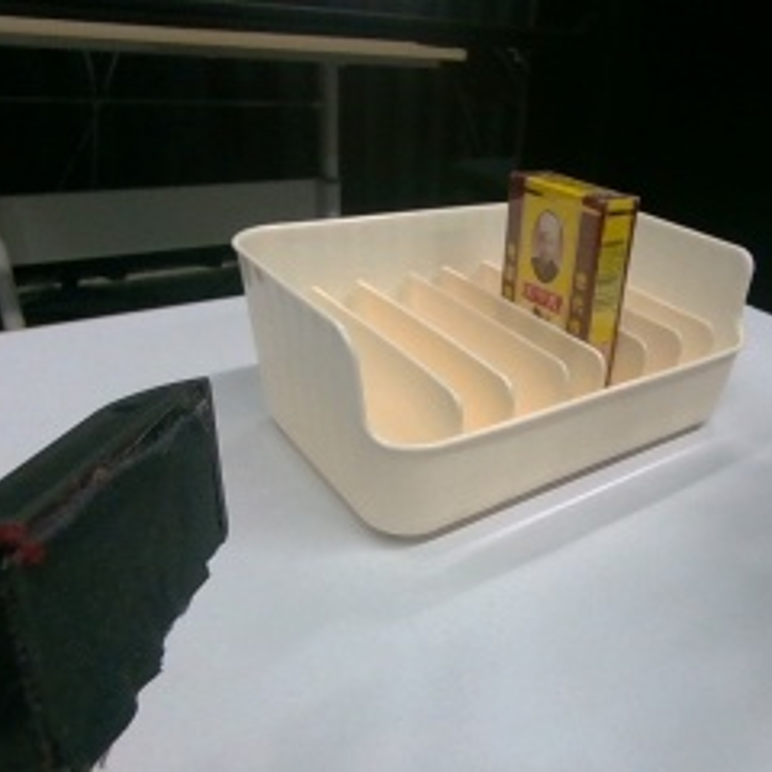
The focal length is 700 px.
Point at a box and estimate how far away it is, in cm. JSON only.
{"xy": [570, 217], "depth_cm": 30.1}
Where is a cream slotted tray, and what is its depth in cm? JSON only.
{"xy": [439, 400], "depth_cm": 26.7}
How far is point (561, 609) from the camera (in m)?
0.26
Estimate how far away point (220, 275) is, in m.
2.20
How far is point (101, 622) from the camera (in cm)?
6.3
